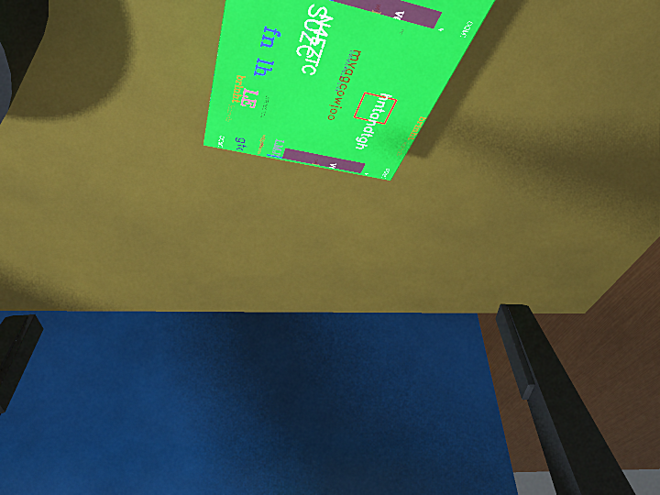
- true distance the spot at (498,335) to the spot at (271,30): 230.8 cm
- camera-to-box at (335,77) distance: 20.5 cm
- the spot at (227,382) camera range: 63.9 cm
